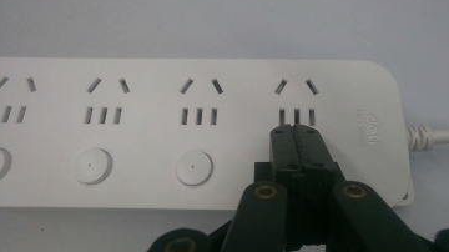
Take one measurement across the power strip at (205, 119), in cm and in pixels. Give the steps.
Physical size ~ 6.5 cm
Edges: (205, 209), (206, 60)
Size in the image = sqrt((206 - 205)**2 + (209 - 60)**2) = 149 px
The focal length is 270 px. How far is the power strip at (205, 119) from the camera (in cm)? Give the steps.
Depth = focal length * physical size / size in the image = 270 * 6.5 / 149 = 11.8 cm
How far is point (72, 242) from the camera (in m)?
0.131
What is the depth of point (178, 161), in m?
0.110
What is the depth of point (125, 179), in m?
0.110
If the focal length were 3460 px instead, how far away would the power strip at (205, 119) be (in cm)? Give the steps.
Depth = focal length * physical size / size in the image = 3460 * 6.5 / 149 = 150.9 cm
